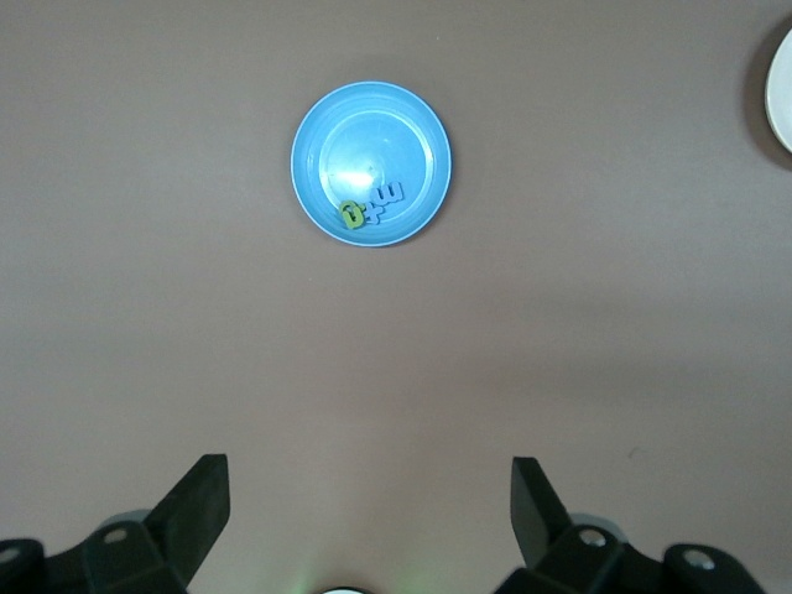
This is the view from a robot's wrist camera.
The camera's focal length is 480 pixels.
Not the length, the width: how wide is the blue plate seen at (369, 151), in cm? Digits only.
19.8

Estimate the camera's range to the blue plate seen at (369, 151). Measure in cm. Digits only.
60.9

